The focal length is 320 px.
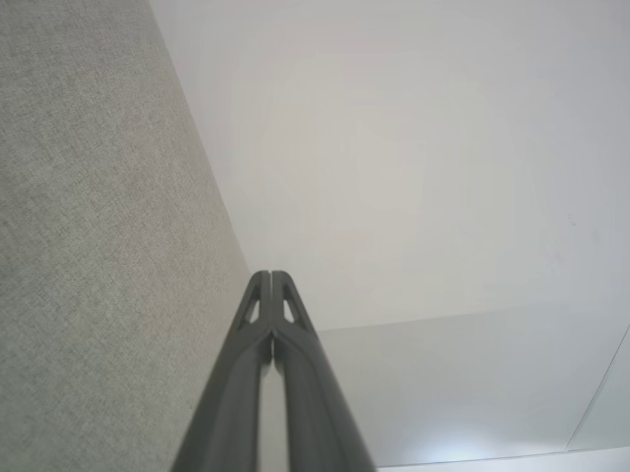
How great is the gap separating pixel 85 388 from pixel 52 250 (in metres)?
0.076

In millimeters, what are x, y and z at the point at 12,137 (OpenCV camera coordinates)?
(-143, -47, 130)

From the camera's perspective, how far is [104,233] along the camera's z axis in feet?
0.597

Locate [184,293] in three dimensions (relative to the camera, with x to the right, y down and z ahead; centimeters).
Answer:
(-11.2, 4.9, 26.6)

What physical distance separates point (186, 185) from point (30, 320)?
0.195m

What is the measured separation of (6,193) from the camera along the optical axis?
125 millimetres

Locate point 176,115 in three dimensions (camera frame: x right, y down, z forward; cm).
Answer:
(-14.4, -12.7, 31.4)

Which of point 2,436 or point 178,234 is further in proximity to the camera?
point 178,234

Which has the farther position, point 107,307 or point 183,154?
point 183,154

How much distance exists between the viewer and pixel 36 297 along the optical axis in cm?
13.5

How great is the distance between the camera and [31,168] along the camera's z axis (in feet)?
0.454

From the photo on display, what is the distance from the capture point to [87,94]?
184 mm

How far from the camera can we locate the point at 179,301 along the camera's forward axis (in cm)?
25.6

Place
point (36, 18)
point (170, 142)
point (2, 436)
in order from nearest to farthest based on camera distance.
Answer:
1. point (2, 436)
2. point (36, 18)
3. point (170, 142)

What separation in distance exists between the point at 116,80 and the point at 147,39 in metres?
0.102

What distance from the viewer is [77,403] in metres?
0.152

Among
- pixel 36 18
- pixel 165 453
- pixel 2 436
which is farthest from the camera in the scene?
pixel 165 453

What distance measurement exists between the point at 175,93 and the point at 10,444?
324mm

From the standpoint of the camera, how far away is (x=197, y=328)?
0.280 m

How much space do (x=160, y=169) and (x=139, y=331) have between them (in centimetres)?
13.5

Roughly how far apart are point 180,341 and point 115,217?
0.116 meters

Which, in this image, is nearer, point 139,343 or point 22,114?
point 22,114

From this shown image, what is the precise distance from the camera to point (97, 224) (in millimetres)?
177
